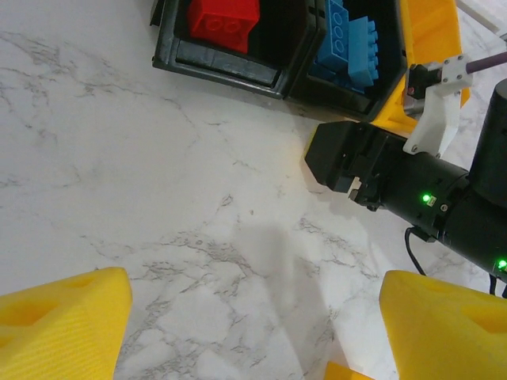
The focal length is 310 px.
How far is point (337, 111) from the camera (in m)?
0.325
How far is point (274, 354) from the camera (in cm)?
27.2
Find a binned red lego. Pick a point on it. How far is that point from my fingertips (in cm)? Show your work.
Where the fingertips would meet: at (255, 285), depth ≈ 9.5 cm
Binned red lego: at (224, 23), depth ≈ 24.2 cm
Ahead = object depth − fingertip depth = 24.2 − 9.5 = 14.7 cm
Right of the fingertips ≈ -2.3 cm
Down from the fingertips ≈ -16.0 cm
Distance = √(ahead² + right² + down²) = √(14.7² + (-2.3)² + (-16.0)²) = 21.8 cm
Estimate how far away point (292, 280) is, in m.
0.295
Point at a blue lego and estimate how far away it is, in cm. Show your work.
Location: (363, 36)
Edge pixels: (363, 17), (363, 87)
Apparent size = 87 − 17 = 70 px
Real size ≈ 7.1 cm
Distance from the camera = focal length × real size / apparent size = 310 × 7.1 / 70 = 31.4 cm
